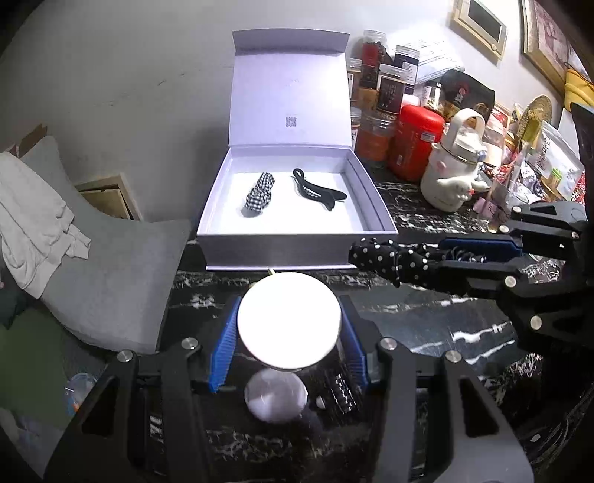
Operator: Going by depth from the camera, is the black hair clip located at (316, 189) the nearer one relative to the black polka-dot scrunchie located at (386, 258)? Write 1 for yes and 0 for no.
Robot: 0
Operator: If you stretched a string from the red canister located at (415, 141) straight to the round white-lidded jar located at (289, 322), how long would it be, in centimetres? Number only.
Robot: 42.7
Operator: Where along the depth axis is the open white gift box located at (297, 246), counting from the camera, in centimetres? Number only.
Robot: 24.7
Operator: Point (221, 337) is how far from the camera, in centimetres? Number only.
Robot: 8.2
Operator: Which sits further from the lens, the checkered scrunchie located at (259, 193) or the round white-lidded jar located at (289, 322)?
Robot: checkered scrunchie
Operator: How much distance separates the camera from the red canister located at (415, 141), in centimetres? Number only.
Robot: 36.6
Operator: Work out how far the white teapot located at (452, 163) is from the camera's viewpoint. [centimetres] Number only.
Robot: 28.9
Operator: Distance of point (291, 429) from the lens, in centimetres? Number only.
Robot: 14.7
